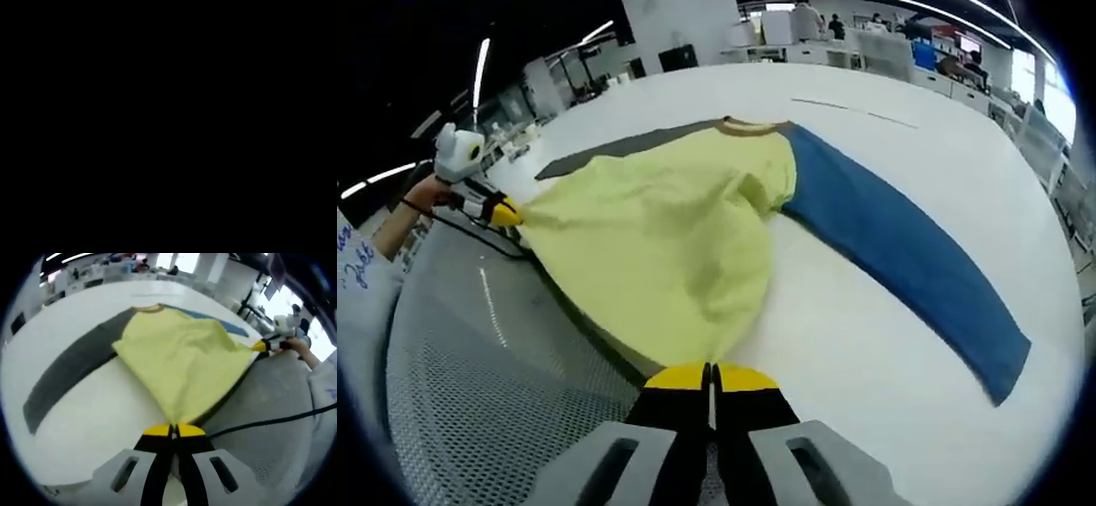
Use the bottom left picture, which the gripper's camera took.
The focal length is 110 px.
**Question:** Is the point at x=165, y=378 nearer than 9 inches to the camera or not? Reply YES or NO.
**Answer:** YES

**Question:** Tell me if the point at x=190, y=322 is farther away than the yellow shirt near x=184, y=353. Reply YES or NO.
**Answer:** YES

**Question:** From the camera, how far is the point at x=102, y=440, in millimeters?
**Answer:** about 115 millimeters

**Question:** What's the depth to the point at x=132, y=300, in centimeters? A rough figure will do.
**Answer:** about 39 centimeters

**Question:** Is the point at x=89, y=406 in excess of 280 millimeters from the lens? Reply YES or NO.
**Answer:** NO

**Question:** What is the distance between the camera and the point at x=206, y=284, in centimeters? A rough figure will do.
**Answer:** about 252 centimeters

